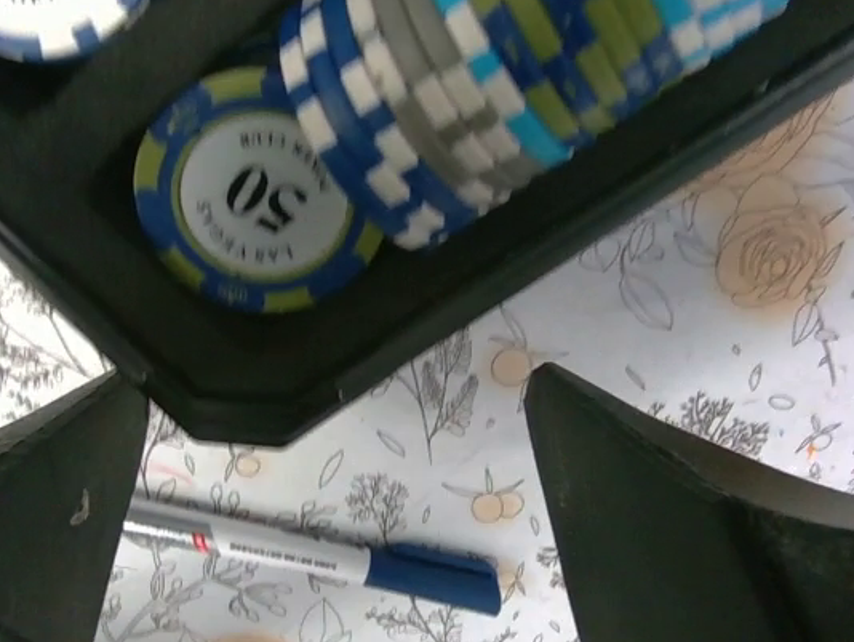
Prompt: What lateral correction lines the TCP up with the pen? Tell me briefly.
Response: The lateral offset of the pen from the gripper fingertips is 1.3 in right.

